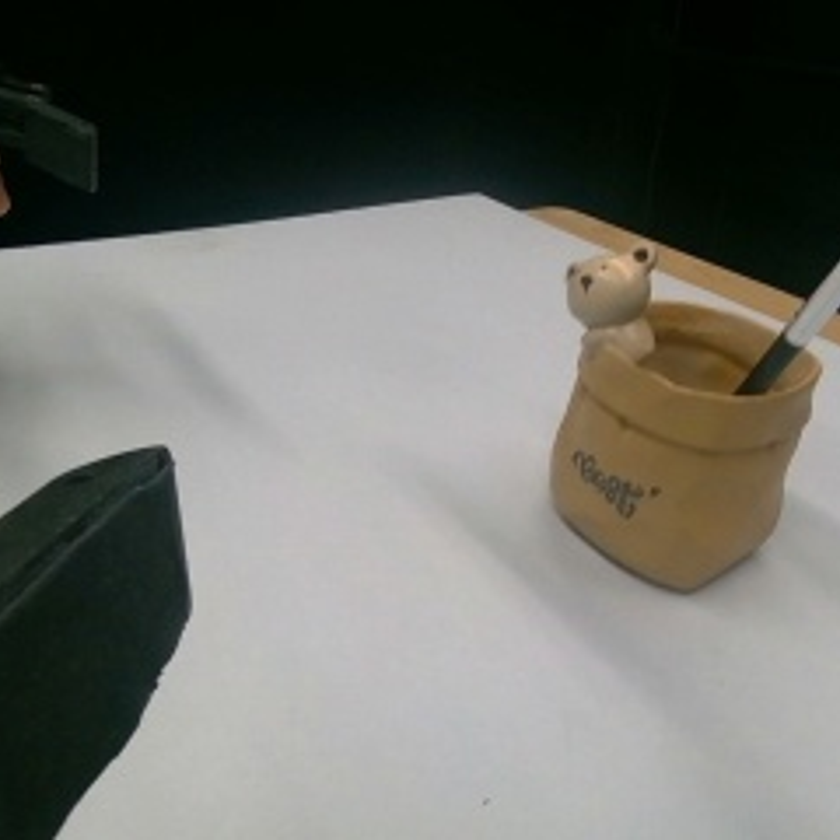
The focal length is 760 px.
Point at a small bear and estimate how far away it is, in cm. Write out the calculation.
Position in the image: (607, 281)
Endpoints: (612, 253), (612, 344)
Size in pixels = 344 - 253 = 91 px
Physical size ~ 2.9 cm
Depth = focal length * physical size / size in pixels = 760 * 2.9 / 91 = 24.2 cm
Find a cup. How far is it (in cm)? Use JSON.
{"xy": [673, 449], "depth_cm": 23.5}
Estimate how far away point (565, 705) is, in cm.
21.8
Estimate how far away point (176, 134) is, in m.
0.864
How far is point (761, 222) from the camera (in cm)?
150.9
